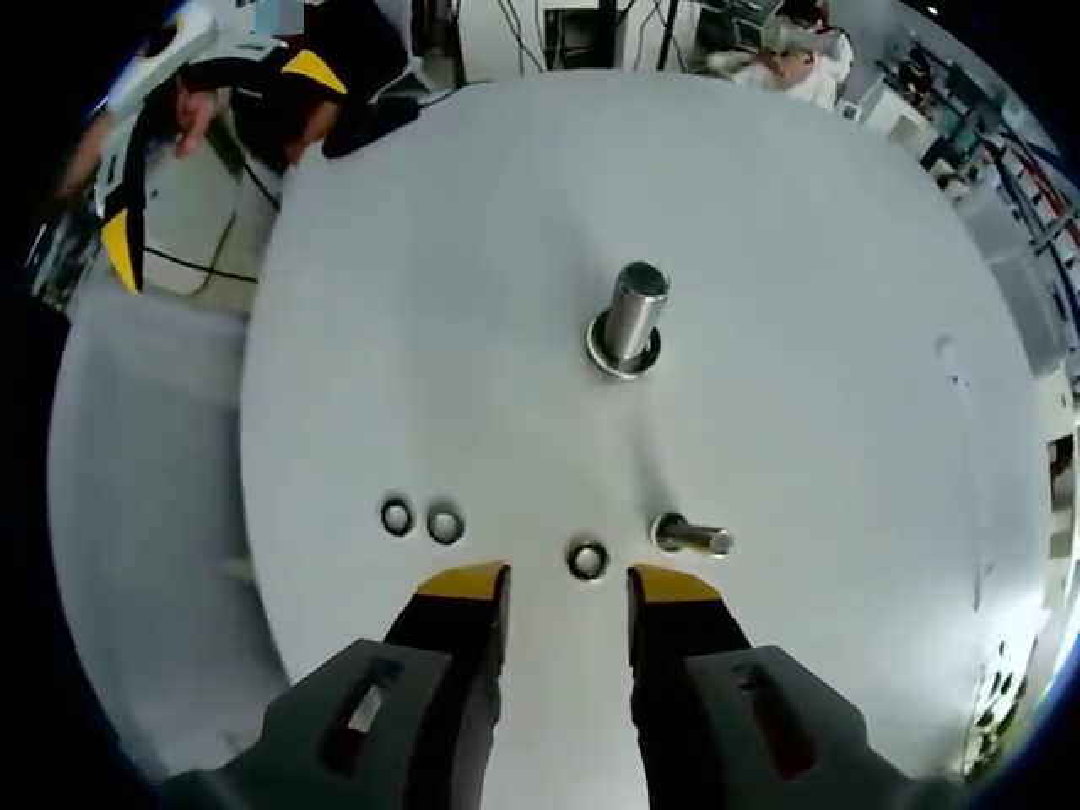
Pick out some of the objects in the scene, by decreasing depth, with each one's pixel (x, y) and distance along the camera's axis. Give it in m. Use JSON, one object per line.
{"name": "small metal ring", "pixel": [577, 547], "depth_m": 0.154}
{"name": "small metal bolt", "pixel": [625, 341], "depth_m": 0.145}
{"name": "metal cylinder", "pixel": [670, 532], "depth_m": 0.138}
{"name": "metal cylinder", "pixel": [640, 296], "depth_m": 0.113}

